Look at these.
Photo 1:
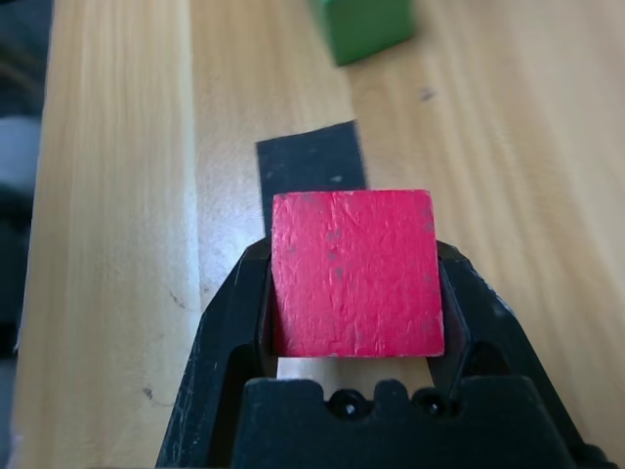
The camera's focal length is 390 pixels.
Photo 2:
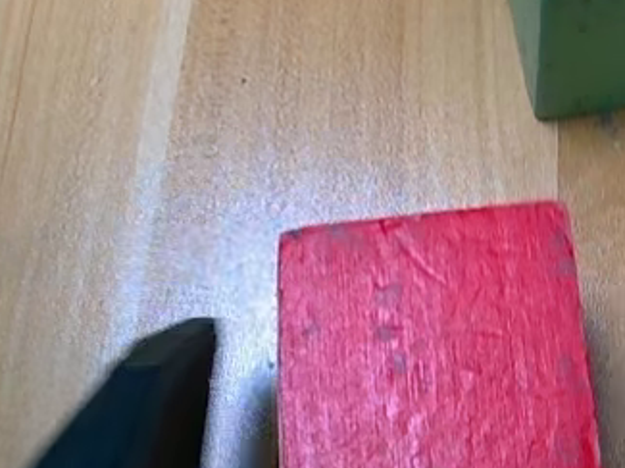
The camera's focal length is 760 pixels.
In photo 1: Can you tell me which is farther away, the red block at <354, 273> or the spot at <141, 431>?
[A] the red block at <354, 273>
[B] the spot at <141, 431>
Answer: [B]
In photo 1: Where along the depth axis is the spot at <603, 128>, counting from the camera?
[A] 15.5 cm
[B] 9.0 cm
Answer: [A]
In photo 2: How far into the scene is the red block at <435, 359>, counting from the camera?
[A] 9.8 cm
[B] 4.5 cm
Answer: [A]
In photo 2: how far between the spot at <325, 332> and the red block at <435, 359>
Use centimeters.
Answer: 1.5 cm
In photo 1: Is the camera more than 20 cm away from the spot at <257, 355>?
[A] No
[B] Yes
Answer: [A]
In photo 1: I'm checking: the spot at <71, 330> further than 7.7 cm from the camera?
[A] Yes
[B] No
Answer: [A]
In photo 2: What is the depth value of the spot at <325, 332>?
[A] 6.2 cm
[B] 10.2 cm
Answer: [B]
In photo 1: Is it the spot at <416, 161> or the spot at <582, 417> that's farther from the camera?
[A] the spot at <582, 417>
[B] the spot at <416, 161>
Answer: [B]
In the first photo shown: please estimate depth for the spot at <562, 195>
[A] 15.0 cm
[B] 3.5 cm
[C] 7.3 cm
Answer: [A]
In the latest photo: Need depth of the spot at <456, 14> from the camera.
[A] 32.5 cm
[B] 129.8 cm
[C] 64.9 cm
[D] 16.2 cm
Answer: [D]
